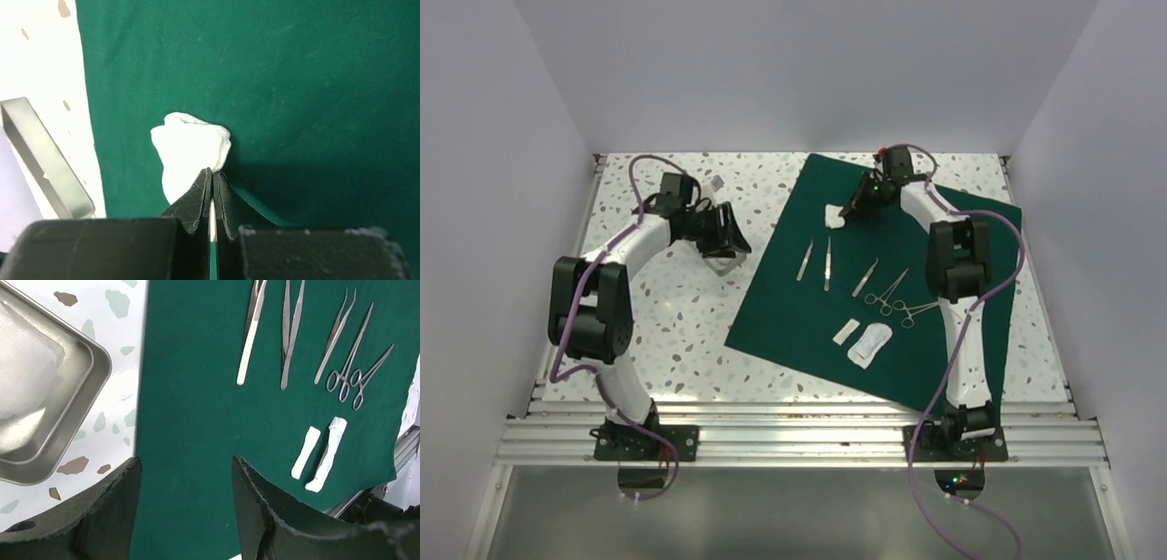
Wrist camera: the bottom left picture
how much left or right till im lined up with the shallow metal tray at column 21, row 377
Left: 3.6 inches
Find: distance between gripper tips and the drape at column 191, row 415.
Around 4.4 inches
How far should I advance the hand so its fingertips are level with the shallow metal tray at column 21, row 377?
Around 1.7 inches
